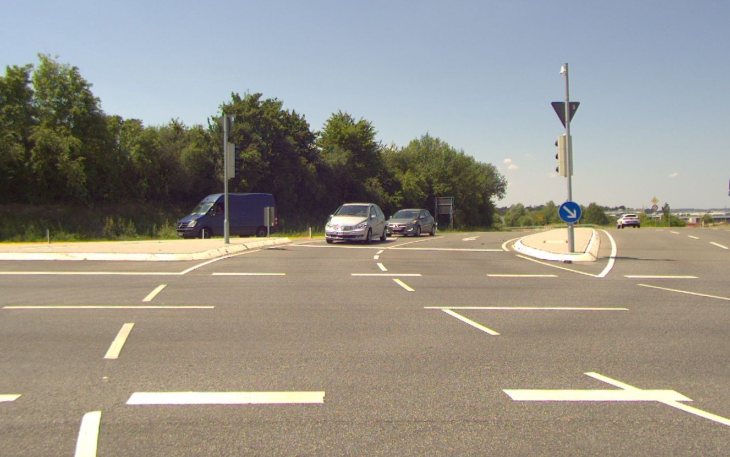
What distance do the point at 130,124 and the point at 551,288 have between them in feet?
118

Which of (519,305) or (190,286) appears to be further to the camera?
(190,286)

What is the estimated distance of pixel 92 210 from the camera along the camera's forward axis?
31343 millimetres

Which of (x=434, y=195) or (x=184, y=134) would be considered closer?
(x=184, y=134)

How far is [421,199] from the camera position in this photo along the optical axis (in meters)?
68.4

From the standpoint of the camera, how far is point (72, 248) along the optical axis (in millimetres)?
13368

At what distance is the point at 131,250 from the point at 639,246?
15197mm

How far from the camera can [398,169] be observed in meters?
59.1

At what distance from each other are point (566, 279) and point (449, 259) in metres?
3.41

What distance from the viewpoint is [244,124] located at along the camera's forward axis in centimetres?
4120

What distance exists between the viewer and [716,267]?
1320cm

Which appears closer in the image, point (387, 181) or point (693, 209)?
point (693, 209)

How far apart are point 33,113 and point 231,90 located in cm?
1481

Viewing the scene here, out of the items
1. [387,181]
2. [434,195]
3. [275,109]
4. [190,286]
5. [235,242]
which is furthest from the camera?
[434,195]

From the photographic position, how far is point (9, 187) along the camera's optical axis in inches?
1166

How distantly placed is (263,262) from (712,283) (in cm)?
896

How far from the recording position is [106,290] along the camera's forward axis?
28.2 feet

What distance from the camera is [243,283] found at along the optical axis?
957 centimetres

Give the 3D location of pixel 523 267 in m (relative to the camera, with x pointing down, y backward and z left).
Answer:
(0.84, -12.52, -3.54)

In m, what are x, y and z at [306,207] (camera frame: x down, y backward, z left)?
(-1.78, -47.53, 5.23)

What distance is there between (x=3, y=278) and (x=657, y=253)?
16.1 m

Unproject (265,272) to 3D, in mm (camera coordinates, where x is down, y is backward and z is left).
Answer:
(856, -10932, 2022)

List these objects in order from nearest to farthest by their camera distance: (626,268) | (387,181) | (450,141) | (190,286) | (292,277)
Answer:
(190,286), (292,277), (626,268), (387,181), (450,141)
